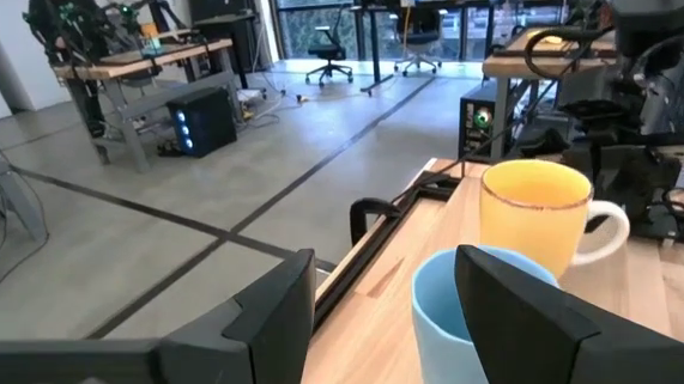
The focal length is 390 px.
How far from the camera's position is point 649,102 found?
1.132 ft

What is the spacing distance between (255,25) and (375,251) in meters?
4.624

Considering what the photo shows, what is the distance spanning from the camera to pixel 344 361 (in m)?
0.478

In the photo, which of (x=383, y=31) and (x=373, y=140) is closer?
(x=373, y=140)

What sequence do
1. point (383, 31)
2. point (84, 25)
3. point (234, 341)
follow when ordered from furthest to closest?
point (383, 31) → point (84, 25) → point (234, 341)

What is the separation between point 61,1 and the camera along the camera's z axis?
2.905 meters

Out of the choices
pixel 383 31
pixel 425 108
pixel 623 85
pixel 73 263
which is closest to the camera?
pixel 623 85

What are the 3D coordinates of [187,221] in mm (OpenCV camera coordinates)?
(-971, 189, 2448)

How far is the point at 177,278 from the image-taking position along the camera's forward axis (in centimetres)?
197.1

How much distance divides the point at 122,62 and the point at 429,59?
12.095ft

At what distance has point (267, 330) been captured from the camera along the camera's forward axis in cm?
6.4

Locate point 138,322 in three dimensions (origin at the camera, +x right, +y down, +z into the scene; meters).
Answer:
(-0.905, 0.581, 1.720)

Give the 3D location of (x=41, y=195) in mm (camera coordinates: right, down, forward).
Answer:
(-2323, 28, 3004)

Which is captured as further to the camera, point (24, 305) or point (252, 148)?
point (252, 148)

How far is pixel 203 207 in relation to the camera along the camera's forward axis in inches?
102.26

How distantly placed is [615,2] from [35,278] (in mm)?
2646

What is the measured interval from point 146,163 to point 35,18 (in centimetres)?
128.8

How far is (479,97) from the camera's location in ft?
8.346

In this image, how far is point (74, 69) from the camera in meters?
2.916

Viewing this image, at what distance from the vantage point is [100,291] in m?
1.938

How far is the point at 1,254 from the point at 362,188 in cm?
220.3

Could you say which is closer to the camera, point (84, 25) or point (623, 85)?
point (623, 85)

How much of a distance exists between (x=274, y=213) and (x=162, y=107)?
1621 mm
